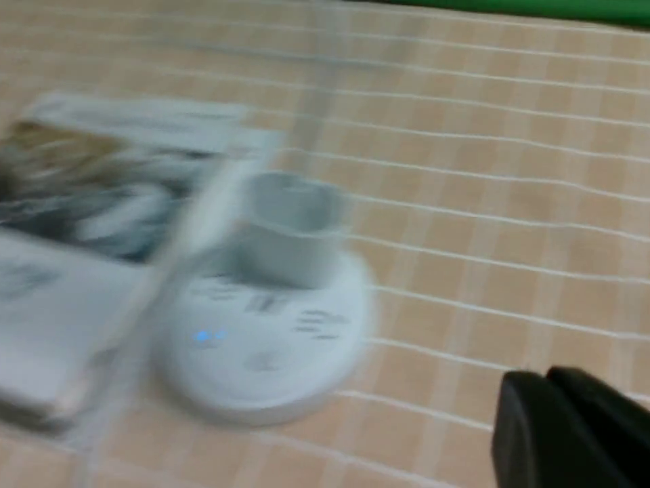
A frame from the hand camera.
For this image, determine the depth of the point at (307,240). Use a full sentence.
From where the picture was taken, the point at (307,240) is about 34.7 cm away.
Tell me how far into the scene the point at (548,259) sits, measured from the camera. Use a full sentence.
The depth of the point at (548,259) is 41.7 cm.
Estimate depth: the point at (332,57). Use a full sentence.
The camera is separated from the point at (332,57) by 57.1 cm.
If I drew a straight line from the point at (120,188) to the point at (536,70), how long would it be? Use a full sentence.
distance from the point at (120,188) to the point at (536,70) is roughly 35.8 cm
